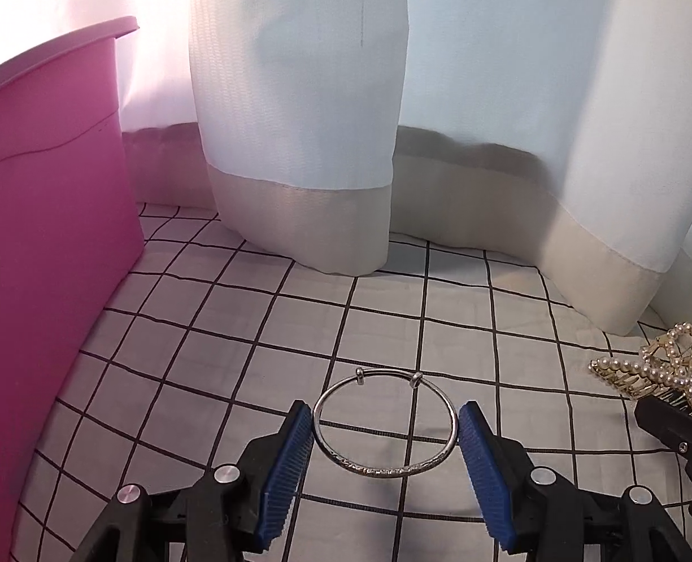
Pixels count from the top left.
[request] What is the direct line distance between the spot at pixel (x=243, y=443) and the white grid-patterned cloth at (x=385, y=339)? It may not be in the frame, in which case answer "unknown".
[reply] 0.101 metres
